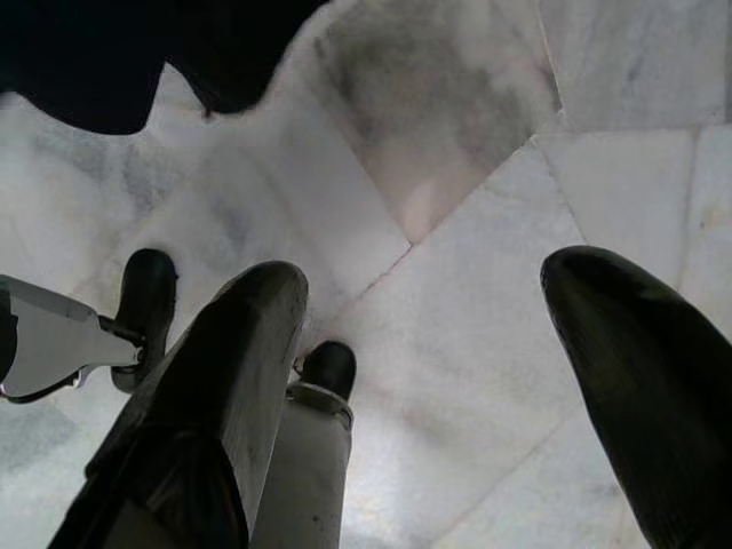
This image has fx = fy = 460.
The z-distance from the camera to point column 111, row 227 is 60 cm.
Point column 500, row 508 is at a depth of 64 cm.
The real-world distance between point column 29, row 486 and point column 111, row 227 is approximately 36 cm.
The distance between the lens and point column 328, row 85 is 60 cm.
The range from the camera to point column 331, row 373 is 58 cm.
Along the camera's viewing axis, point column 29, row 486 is 61 cm out.
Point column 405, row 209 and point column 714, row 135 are 42 cm apart.
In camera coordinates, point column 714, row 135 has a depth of 62 cm.
